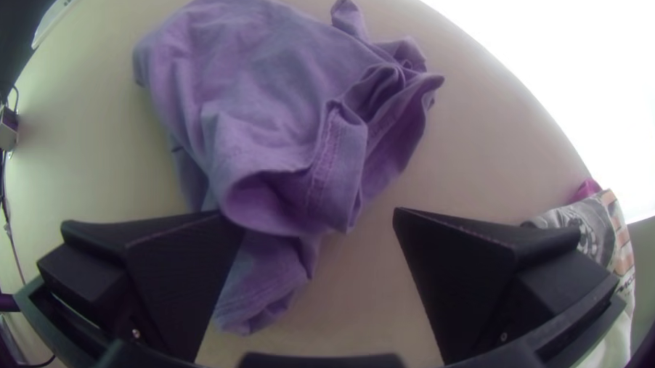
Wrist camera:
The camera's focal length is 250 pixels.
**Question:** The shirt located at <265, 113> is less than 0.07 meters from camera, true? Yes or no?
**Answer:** no

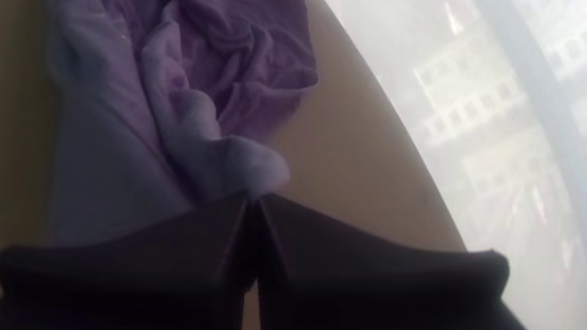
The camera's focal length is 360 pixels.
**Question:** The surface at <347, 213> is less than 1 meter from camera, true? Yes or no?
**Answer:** yes

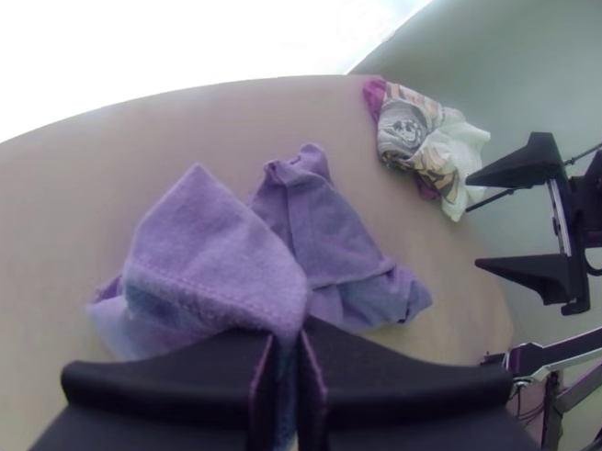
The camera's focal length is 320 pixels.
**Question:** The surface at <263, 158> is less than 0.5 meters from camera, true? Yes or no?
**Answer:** yes

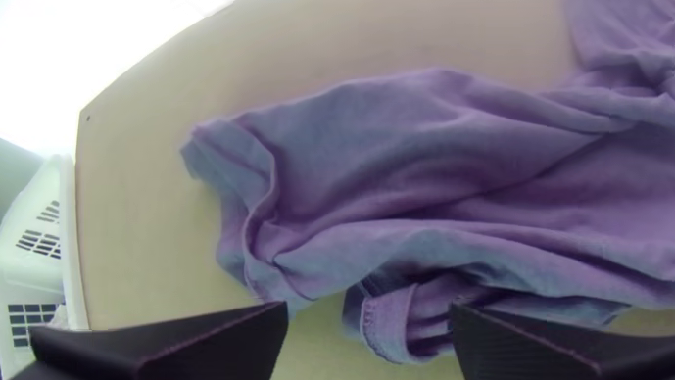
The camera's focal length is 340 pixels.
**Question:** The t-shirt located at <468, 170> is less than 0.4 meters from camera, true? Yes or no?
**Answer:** yes

